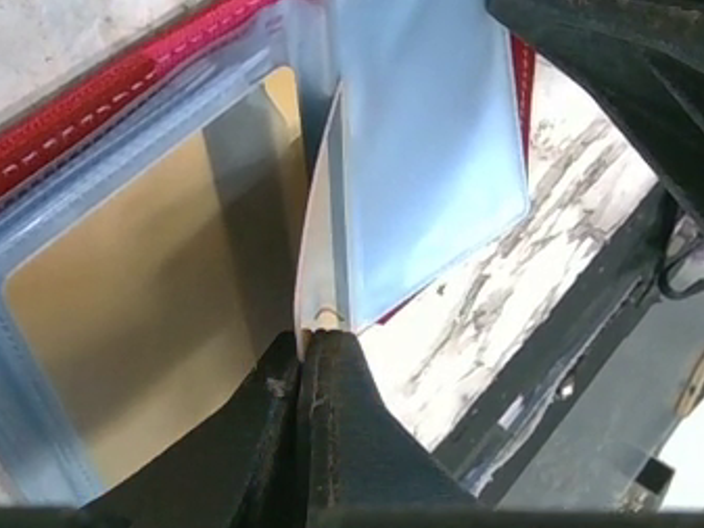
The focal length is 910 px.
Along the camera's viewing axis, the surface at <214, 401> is 7in out.
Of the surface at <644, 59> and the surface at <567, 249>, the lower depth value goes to the surface at <644, 59>.
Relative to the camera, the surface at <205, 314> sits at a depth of 6in.
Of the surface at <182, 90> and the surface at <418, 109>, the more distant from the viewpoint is the surface at <418, 109>.
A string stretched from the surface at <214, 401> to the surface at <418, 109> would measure 3in.
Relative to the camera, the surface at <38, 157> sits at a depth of 5in.
